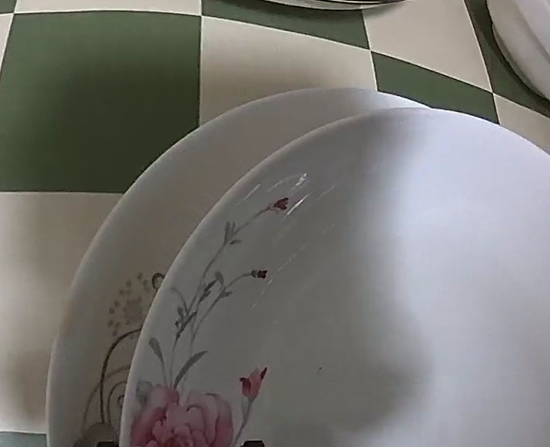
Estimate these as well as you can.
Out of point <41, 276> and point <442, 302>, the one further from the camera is point <442, 302>.
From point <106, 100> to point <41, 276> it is 2.5 inches.
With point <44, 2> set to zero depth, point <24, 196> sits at -0.8 inches.
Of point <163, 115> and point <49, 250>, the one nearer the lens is point <49, 250>.
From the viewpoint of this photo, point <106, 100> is 5.9 inches away.
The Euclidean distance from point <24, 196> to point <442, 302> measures 5.5 inches.
